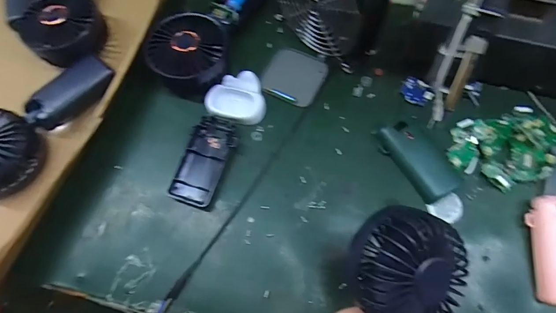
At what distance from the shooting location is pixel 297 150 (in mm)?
362

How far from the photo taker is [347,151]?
1.182 ft

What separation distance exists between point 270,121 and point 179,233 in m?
0.150

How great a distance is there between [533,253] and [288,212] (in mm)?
228

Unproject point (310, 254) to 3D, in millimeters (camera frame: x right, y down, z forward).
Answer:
(31, 93, 326)

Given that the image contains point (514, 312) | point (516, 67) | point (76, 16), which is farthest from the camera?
point (76, 16)

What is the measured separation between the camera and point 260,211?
0.342 m

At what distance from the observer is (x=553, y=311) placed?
0.980ft

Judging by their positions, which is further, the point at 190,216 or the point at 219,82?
the point at 219,82

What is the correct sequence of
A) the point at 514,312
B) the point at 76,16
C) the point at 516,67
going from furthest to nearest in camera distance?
the point at 76,16 → the point at 516,67 → the point at 514,312

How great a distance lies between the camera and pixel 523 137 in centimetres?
34.1

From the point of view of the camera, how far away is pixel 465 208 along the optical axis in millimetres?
334

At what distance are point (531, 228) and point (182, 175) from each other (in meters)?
0.337

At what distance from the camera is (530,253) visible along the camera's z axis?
31.5cm

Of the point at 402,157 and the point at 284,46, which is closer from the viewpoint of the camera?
the point at 402,157

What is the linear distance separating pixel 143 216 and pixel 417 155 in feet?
0.914

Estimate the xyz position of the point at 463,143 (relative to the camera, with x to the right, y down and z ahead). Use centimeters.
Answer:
(18.5, -1.3, 34.2)

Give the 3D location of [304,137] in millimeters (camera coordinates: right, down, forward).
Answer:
(29, -21, 368)

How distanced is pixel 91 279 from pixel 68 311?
856 mm

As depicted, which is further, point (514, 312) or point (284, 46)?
point (284, 46)

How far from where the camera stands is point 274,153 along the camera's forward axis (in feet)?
1.191

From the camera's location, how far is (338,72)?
39.3 centimetres

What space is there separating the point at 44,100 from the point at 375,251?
1.142ft
